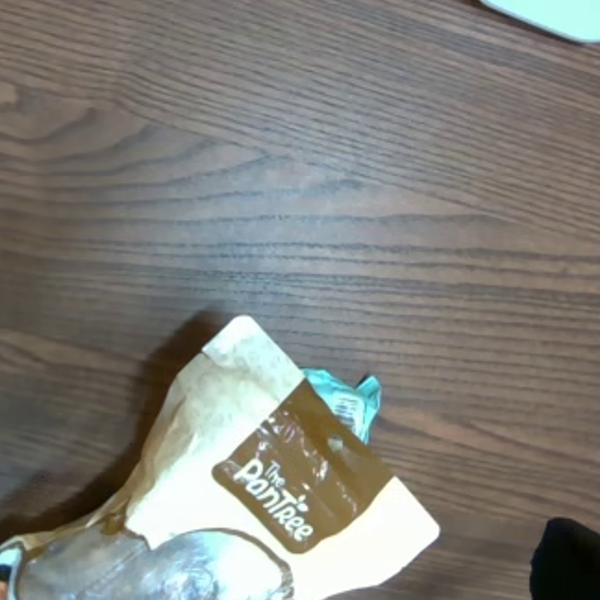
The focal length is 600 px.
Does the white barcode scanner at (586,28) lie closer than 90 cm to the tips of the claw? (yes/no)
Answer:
Yes.
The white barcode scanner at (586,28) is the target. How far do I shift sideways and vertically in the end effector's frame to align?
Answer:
19.2 cm right and 7.8 cm up.
